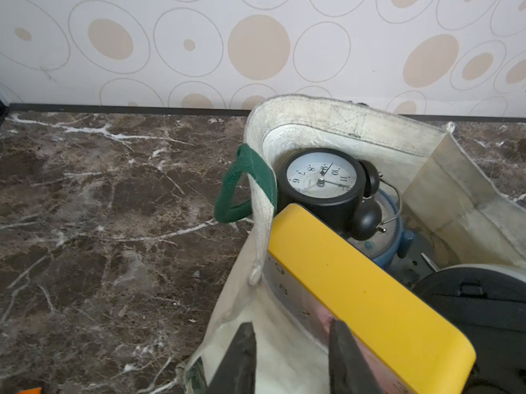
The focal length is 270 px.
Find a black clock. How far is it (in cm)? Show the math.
Pixel: (330, 183)
Endpoints: (280, 167), (381, 209)
Span in pixels = √((381 - 280)² + (209 - 167)²) = 109 px
Real span ≈ 9.4 cm
Distance from the camera = focal length · real span / span in pixels = 270 · 9.4 / 109 = 23.3 cm
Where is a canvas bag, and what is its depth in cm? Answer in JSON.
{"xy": [490, 231], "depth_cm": 21.2}
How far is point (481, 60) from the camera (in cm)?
53.7
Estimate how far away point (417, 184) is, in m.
0.253
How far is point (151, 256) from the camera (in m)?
0.337
